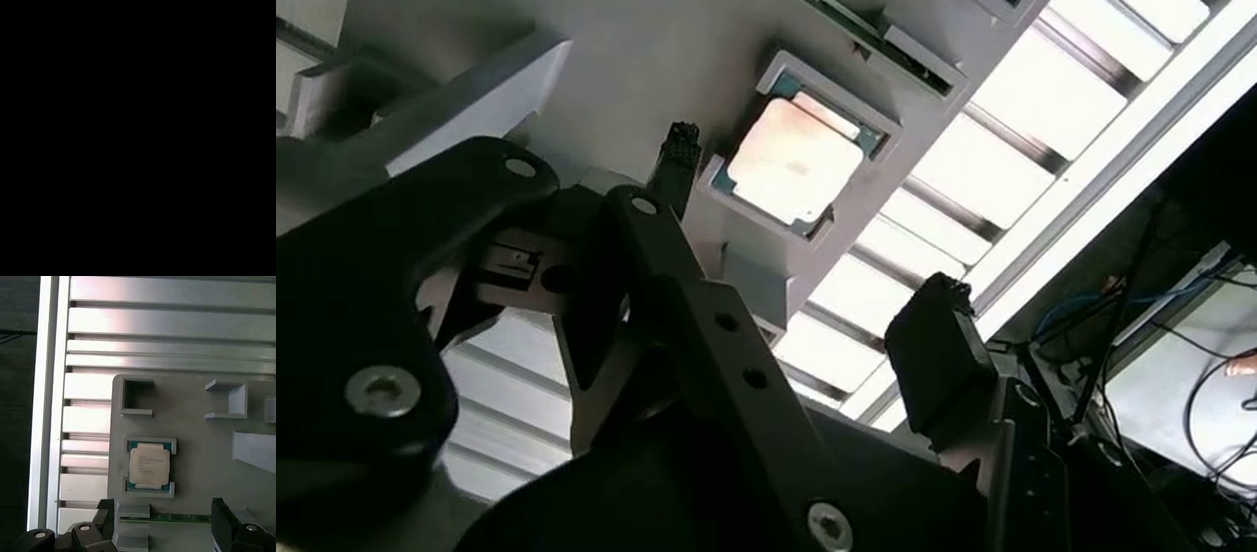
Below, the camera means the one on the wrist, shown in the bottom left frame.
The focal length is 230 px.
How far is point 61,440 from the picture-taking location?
0.28 m

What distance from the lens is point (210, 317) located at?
271 mm

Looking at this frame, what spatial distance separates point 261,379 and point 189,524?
186mm

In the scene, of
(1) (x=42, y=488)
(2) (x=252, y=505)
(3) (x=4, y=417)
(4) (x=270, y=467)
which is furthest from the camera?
(3) (x=4, y=417)

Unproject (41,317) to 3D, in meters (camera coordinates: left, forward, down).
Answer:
(0.116, 0.281, -0.117)

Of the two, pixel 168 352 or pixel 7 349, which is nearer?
pixel 168 352

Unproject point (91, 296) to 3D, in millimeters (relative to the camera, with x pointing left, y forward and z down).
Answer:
(57, 280, -143)

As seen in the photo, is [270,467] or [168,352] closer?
[270,467]

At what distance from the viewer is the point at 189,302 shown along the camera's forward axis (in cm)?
27.3

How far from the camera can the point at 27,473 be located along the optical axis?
3.744 ft

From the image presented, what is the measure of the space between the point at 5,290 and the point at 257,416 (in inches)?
54.97

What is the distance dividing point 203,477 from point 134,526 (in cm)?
9.7

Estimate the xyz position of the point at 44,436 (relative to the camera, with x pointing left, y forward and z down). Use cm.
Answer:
(11.1, 27.6, 2.6)

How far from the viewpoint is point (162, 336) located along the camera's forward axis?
0.27 meters

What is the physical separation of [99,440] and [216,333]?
7.46 inches

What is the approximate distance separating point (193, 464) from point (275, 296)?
22.6 centimetres

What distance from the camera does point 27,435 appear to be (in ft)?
3.78

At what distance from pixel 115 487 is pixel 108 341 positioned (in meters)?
0.17

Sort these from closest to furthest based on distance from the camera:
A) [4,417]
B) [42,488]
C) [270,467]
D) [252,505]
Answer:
[270,467], [252,505], [42,488], [4,417]

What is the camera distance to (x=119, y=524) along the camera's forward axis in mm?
257

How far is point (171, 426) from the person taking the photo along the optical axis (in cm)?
26.1

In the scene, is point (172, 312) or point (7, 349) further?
point (7, 349)

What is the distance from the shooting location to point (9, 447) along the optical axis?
115.3 centimetres
